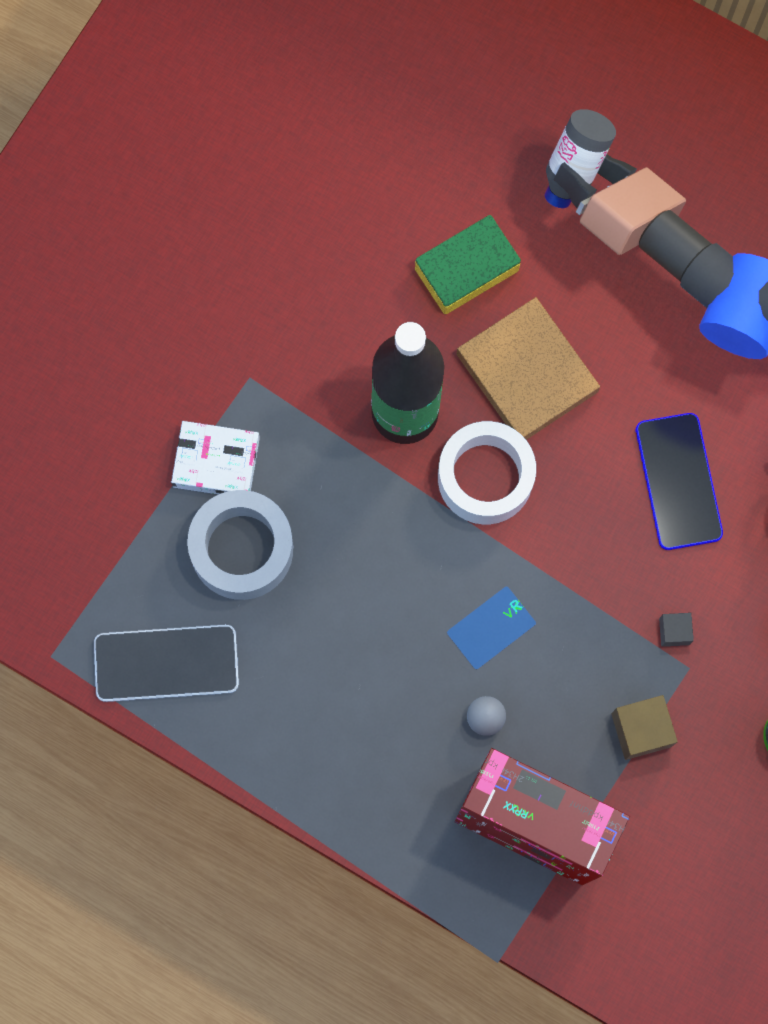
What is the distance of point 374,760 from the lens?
2.480 metres

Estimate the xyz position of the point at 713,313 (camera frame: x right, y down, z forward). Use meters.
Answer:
(0.341, -0.205, 2.342)

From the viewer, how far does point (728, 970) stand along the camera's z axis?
243.7 centimetres

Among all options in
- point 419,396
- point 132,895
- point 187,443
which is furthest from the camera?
point 132,895

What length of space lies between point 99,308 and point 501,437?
485mm

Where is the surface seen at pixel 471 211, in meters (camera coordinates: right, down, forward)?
(0.101, -0.347, 2.611)

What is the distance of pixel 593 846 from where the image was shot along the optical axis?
225.2 centimetres

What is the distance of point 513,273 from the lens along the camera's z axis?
101.99 inches

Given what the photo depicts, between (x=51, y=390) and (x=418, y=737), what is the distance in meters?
0.571

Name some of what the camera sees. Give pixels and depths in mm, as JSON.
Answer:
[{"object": "box", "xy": [542, 818], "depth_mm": 2257}]

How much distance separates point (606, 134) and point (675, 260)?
15.6 centimetres

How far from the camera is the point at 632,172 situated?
244.2 centimetres

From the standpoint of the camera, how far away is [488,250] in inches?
100.92

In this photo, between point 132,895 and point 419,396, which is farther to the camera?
point 132,895

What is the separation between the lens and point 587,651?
250.6 centimetres

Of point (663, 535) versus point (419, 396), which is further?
point (663, 535)

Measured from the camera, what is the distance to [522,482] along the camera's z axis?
98.27 inches

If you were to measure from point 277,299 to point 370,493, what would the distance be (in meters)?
0.251
